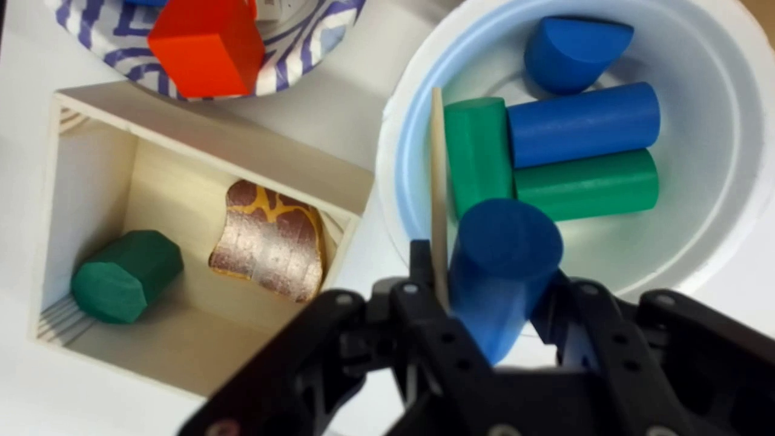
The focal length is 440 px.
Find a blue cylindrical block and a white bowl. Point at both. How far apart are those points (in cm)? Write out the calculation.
Blue cylindrical block: at (507, 242), depth ≈ 13.3 cm
White bowl: at (705, 109), depth ≈ 19.8 cm
Offset across the image ≈ 11.9 cm
Depth offset = 19.8 − 13.3 = 6.5 cm
Total distance = √(offset across the image² + depth offset²) = √(11.9² + 6.5²) = 13.6 cm
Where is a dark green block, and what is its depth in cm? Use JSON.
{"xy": [130, 275], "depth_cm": 23.4}
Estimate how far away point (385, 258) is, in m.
0.268
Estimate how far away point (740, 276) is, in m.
0.256
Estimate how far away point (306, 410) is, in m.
0.092
